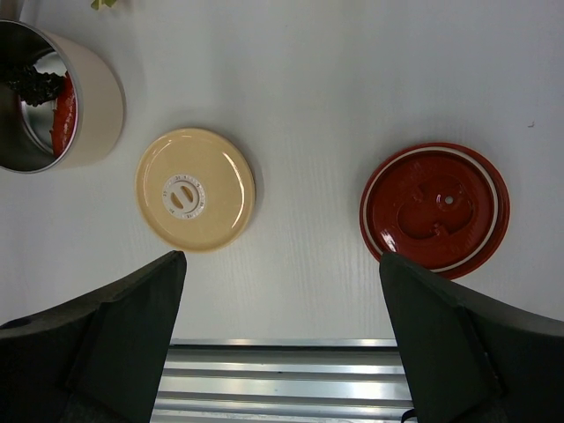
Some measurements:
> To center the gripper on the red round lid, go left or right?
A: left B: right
B
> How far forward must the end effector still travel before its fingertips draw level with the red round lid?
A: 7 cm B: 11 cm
B
